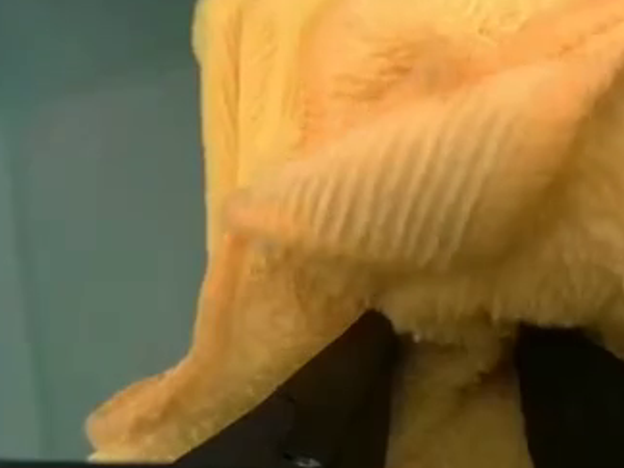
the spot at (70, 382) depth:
0.152 m
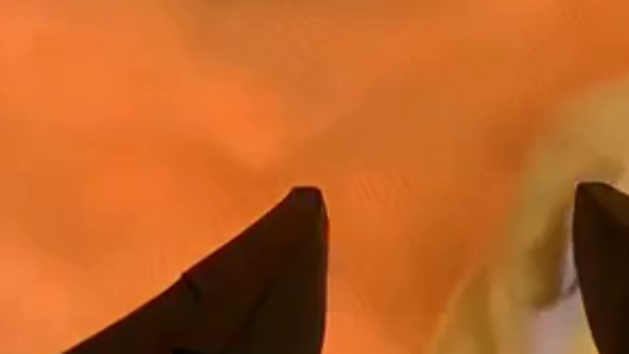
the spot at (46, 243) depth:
0.140 m
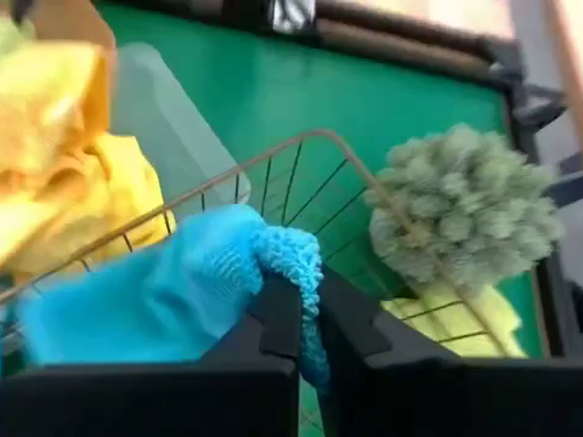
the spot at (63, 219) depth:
0.257 m
